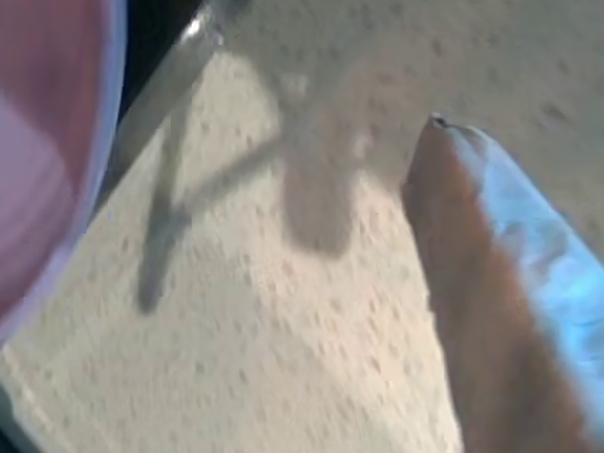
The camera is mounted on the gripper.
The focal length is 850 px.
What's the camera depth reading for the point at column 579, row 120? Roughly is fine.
20cm

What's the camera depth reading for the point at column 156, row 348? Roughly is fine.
26cm

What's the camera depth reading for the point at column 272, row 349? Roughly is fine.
25cm

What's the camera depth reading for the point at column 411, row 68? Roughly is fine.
21cm

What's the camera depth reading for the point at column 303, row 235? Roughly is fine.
23cm

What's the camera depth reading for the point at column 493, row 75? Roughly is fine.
20cm

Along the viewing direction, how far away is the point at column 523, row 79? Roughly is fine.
20cm

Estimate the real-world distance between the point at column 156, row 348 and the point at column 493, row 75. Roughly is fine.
13cm

